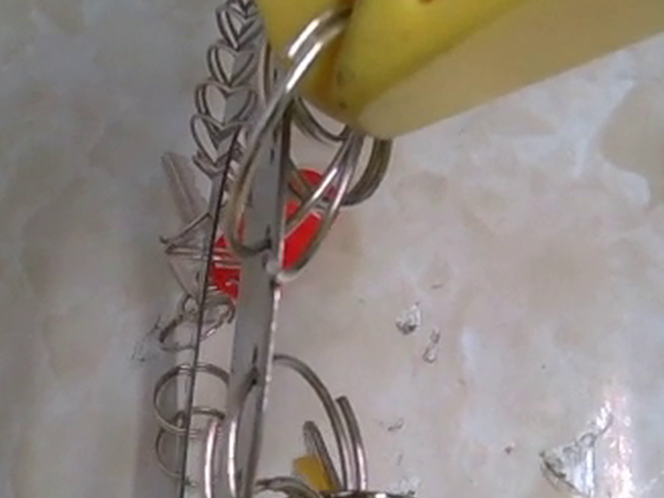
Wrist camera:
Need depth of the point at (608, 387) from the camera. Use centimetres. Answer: roughly 21.6 cm
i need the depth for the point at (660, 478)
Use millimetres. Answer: roughly 204 mm
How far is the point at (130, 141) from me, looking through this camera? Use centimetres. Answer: roughly 25.1 cm
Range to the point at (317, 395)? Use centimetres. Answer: roughly 20.2 cm
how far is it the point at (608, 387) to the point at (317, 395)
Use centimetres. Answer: roughly 7.8 cm
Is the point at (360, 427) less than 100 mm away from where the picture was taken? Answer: no
